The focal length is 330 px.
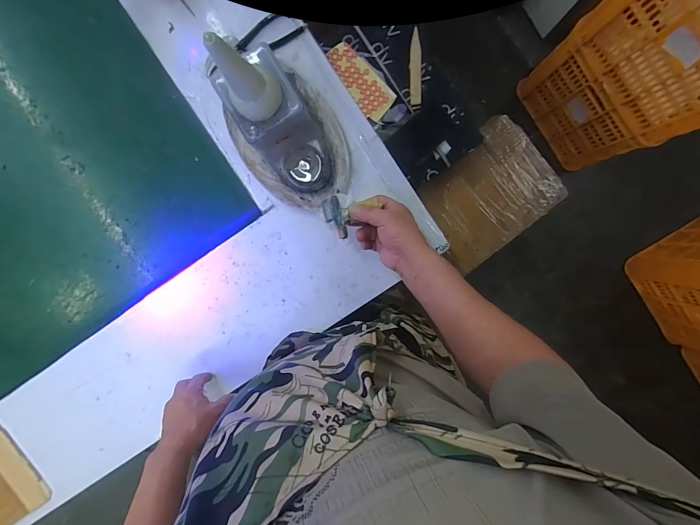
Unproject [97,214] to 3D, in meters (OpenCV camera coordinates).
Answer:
(-0.523, -0.099, 0.674)

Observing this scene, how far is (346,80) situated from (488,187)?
401 millimetres

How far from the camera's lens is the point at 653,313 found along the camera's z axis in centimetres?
138.9

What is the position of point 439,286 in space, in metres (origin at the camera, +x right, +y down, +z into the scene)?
(0.116, 0.031, 0.425)

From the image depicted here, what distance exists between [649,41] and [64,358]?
152.1 cm

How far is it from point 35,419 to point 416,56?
110.0 centimetres

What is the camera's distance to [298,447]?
229mm

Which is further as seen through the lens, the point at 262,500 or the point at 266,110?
the point at 266,110

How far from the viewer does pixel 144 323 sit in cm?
63.5

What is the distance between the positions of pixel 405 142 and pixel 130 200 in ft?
1.916

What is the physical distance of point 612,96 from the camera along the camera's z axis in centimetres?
97.2

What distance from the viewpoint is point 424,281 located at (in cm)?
43.5

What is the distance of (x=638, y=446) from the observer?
24.2 cm

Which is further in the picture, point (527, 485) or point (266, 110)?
point (266, 110)

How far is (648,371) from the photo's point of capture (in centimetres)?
148.6

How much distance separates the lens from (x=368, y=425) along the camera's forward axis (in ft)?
0.738

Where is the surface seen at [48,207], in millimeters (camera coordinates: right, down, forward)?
(-649, -118, 701)

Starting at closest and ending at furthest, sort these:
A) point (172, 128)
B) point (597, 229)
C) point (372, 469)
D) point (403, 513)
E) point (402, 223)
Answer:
point (403, 513)
point (372, 469)
point (402, 223)
point (172, 128)
point (597, 229)

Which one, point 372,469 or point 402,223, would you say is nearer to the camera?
point 372,469

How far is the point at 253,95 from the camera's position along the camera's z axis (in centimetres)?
42.1

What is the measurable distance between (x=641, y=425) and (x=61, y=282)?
91.00 inches

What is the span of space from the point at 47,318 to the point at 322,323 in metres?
0.618

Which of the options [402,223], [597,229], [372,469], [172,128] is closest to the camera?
[372,469]
